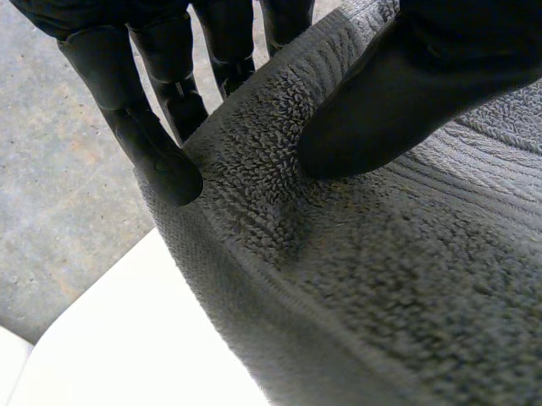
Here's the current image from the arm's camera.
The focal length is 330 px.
Question: Camera distance of the spot at pixel (113, 209)? Measure in metres.
Answer: 0.514 meters

Question: Camera distance of the spot at pixel (85, 117)? Measure in metres.
Answer: 0.477 meters

Question: Camera distance of the spot at pixel (84, 216)? Measure in metres.
Answer: 0.500 meters

